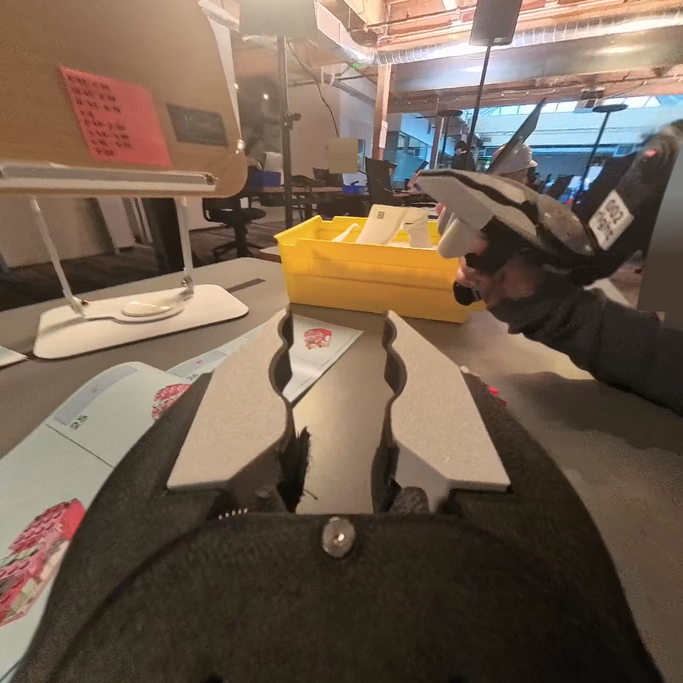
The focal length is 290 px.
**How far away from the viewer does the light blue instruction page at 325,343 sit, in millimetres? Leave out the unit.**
341

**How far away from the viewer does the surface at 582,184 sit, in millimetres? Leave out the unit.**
4314

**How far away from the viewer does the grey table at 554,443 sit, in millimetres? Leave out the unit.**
219

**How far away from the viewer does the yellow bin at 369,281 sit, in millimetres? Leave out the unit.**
397

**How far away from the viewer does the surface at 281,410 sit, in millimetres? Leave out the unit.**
79

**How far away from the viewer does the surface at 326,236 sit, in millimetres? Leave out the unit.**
570

